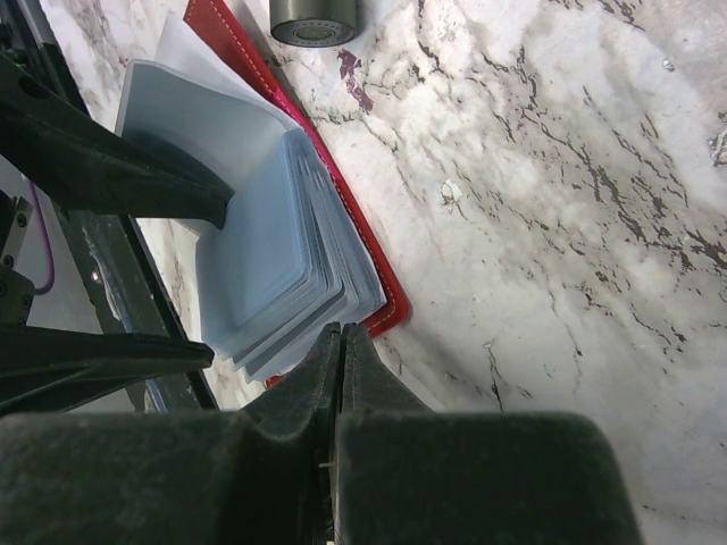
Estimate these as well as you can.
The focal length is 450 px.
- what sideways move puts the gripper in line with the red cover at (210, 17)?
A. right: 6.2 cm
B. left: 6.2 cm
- B.
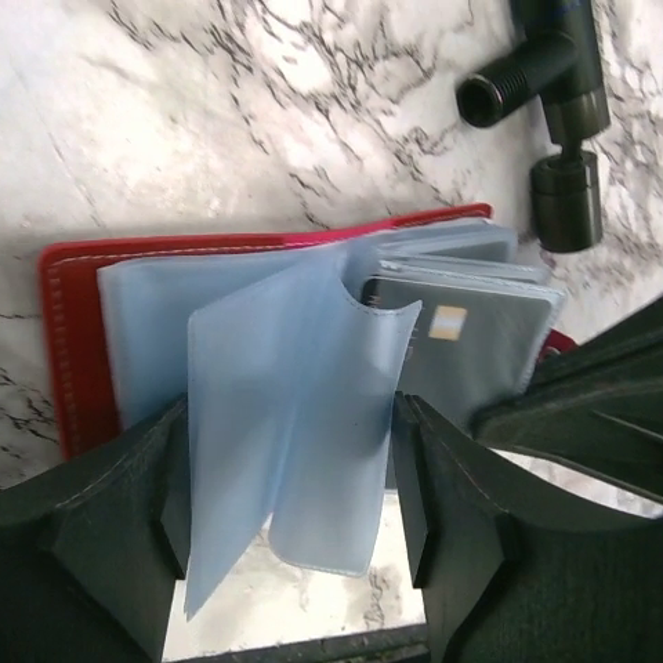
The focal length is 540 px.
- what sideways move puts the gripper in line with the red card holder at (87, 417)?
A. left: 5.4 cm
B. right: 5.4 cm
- A.
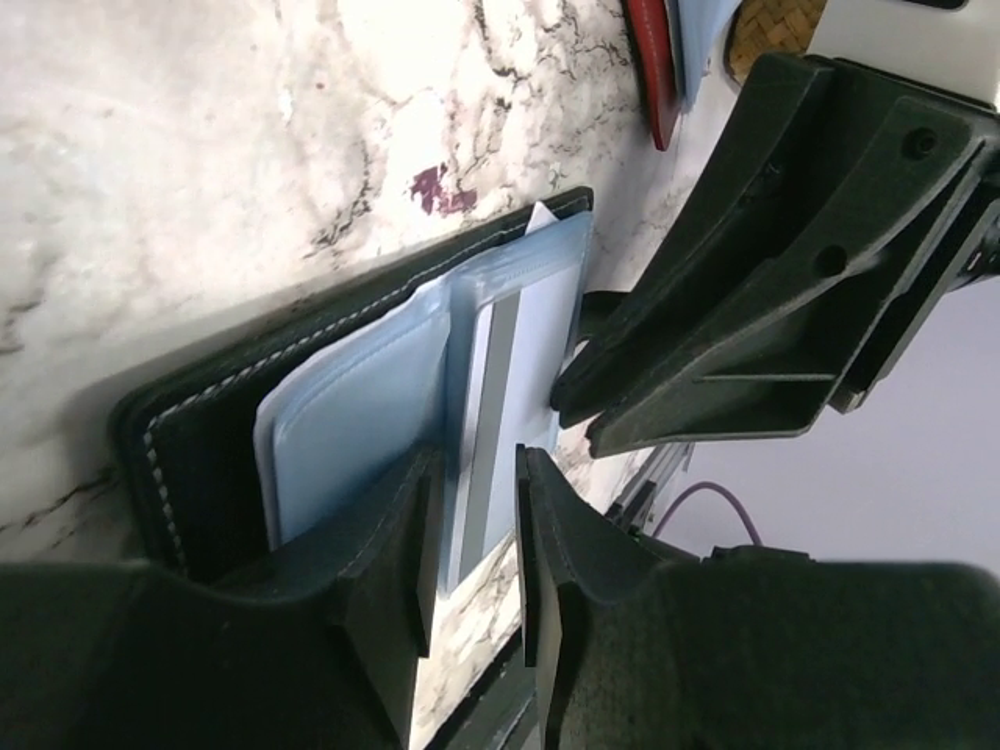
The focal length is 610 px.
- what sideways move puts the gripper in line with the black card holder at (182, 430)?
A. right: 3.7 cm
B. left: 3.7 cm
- B.
